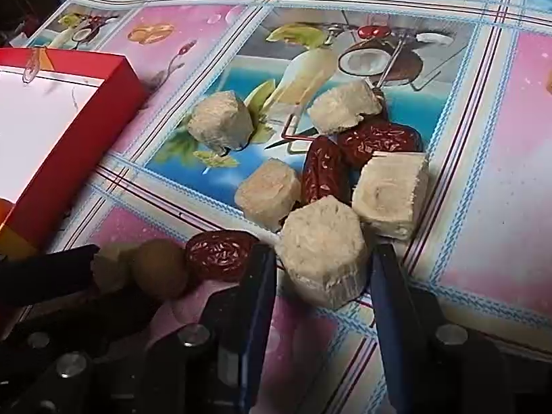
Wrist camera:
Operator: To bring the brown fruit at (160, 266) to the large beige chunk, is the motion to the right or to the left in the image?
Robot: right
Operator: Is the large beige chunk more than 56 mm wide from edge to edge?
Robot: no
